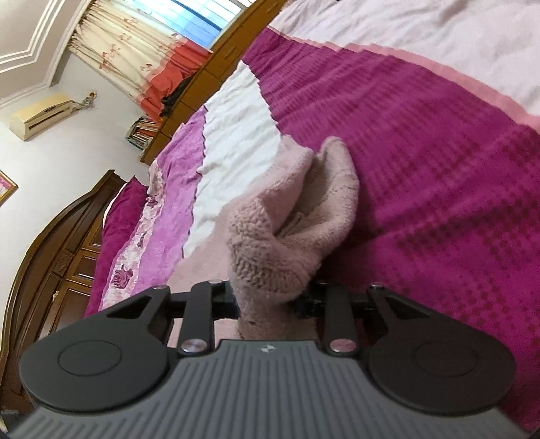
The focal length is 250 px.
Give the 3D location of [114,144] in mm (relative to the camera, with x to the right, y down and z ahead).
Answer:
(-1709, -741, 2334)

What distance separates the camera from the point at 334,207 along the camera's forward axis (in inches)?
5.11

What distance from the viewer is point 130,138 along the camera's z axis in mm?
2513

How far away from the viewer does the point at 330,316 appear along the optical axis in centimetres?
7.2

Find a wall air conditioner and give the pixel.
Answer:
(41, 117)

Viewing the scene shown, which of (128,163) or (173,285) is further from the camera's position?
(128,163)

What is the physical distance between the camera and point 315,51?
0.46 meters

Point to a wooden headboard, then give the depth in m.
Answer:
[68,243], 1.258 m

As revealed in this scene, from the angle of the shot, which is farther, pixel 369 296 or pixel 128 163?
pixel 128 163

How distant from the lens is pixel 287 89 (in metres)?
0.46

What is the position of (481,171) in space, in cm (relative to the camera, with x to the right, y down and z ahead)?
(11.7, -2.2, 10.1)

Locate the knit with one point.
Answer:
(287, 230)

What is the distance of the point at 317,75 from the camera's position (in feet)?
1.24

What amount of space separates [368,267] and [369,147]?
103 millimetres

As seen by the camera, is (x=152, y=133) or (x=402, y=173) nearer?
(x=402, y=173)

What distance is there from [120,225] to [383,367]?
4.613 ft

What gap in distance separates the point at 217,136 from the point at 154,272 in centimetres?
45.4

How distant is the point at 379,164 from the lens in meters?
0.17

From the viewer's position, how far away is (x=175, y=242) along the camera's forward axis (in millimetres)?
578

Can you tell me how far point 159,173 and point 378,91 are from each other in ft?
4.18
